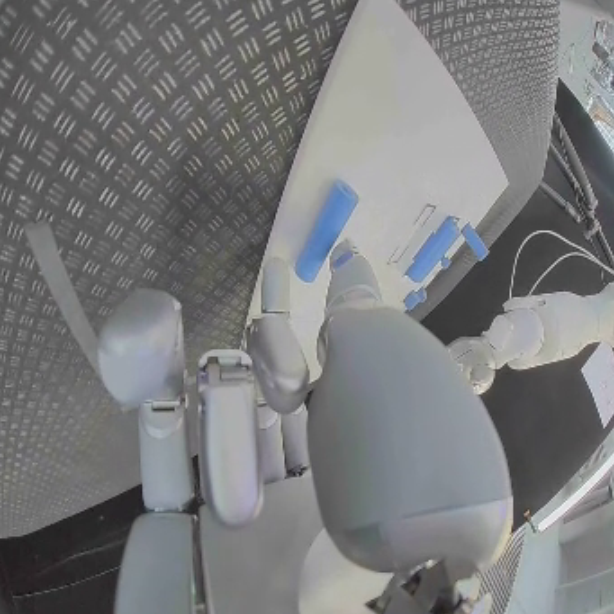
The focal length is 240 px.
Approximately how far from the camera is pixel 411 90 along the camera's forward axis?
96 millimetres

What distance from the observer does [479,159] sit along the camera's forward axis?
18.1cm

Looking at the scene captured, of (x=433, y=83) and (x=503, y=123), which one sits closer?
(x=433, y=83)

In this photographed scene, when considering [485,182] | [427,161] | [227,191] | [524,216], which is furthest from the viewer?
[524,216]

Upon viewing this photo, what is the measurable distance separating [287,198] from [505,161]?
0.30m

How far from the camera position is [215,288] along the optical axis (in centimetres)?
13.2

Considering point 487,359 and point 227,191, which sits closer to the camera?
point 227,191

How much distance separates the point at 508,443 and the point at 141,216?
1.28 m

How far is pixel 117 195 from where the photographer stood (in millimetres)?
68

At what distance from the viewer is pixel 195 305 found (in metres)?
0.13

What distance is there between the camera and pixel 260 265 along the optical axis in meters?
0.14

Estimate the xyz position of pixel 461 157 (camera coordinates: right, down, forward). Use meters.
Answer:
(0.124, -0.101, 0.162)

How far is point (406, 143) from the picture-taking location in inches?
4.77

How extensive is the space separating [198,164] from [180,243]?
1.23 inches

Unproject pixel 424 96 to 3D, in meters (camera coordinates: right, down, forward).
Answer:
(0.059, -0.090, 0.101)

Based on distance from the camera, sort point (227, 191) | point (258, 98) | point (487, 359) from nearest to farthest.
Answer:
1. point (258, 98)
2. point (227, 191)
3. point (487, 359)

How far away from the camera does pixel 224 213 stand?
0.337ft

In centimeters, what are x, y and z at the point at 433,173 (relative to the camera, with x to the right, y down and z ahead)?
(9.2, -8.1, 15.7)

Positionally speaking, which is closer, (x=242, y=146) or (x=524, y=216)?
(x=242, y=146)

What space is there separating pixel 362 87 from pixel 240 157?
55mm

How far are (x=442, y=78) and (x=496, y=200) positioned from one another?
31.6 cm

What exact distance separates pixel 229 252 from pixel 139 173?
0.06m

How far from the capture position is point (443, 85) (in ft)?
0.33
